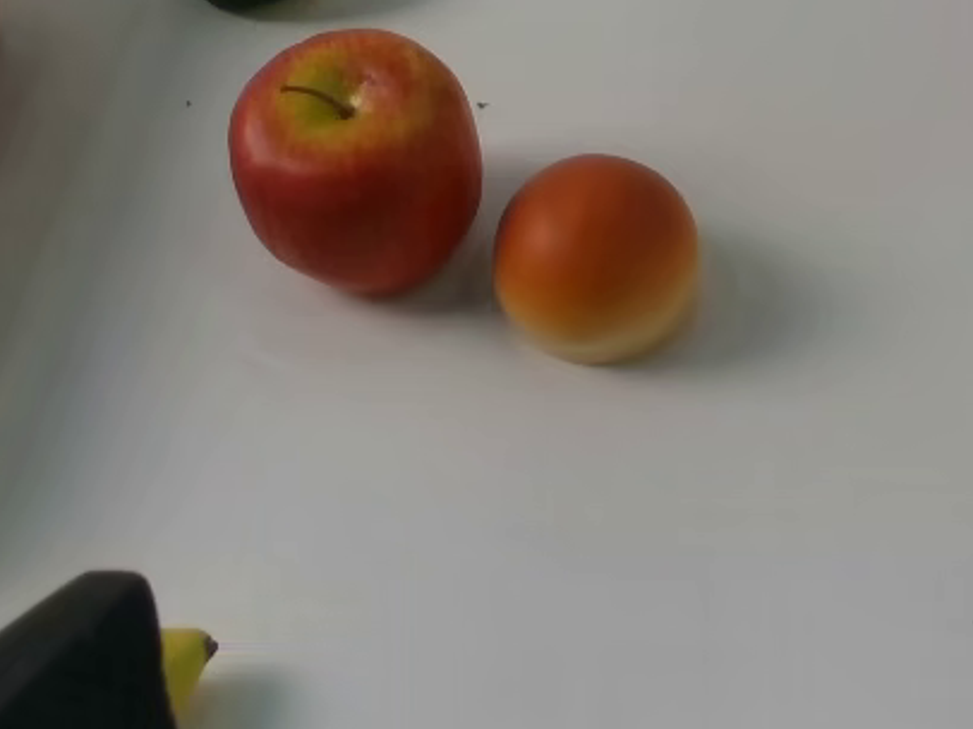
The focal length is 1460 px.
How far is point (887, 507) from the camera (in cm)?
42.5
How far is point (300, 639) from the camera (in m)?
0.40
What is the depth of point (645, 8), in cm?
57.0
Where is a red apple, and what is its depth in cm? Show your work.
Position in the image: (355, 149)
Opposite edges: (355, 29), (355, 291)
Apparent size = 291 - 29 = 262 px
Physical size ≈ 8.3 cm
Depth = focal length * physical size / apparent size = 1460 * 8.3 / 262 = 46.3 cm
